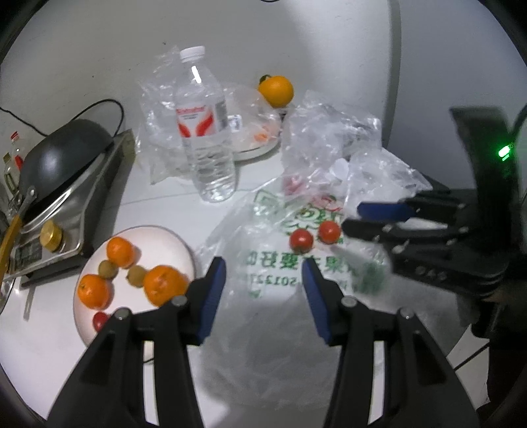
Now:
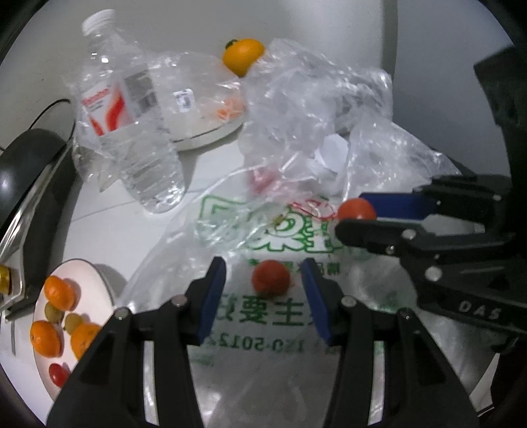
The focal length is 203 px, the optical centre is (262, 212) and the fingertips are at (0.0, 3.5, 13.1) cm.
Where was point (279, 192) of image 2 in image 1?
[307, 190]
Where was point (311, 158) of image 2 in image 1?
[327, 171]
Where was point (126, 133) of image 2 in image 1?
[210, 140]
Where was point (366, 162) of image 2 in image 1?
[360, 177]
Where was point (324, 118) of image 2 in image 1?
[336, 147]
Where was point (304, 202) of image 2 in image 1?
[321, 200]
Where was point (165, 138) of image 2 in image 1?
[228, 149]
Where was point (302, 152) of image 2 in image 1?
[322, 168]
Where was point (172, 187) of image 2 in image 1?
[226, 185]
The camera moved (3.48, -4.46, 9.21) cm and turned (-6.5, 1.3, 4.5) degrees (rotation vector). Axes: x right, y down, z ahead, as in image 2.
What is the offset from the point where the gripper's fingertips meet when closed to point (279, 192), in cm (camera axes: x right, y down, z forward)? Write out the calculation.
Match in image 1: (307, 190)
Lens distortion: small
With the camera's turn undone = (307, 190) rotated by (6.5, -1.3, -4.5) degrees = (300, 163)
Shift in y = 163 − 192 = -29 px
Pixels from centre = 163 − 212 = -49 px
Depth = (focal length × move down − pixels from centre × move ahead) ÷ shift = (203 × (-4.46) − (-49) × 9.21) ÷ (-29) = (-905.38 − (-451.29)) ÷ (-29) = -454.09 ÷ (-29) = 15.7 cm
Right of the camera = (x − centre x) × depth ÷ focal length = (279 − 262) × 15.7 ÷ 203 = 1.3 cm
Down from the camera = (y − centre y) × depth ÷ focal length = (192 − 212) × 15.7 ÷ 203 = -1.5 cm
From the fingertips = (right, down, depth) − fingertips = (1.3, -1.5, 15.7) − (0.0, 3.5, 13.1) = (1.3, -5.0, 2.6) cm
Is that point where the fingertips would close? no
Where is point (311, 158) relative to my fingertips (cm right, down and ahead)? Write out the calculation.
Match in image 1: (327, 171)
Lens distortion: too large to triangulate
Depth by eye ≈ 15.4 cm
Right of the camera ≈ 3.9 cm
Down from the camera ≈ -4.3 cm
From the fingertips = (right, down, depth) − fingertips = (3.9, -4.3, 15.4) − (0.0, 3.5, 13.1) = (3.9, -7.8, 2.3) cm
Is that point where the fingertips would close? no
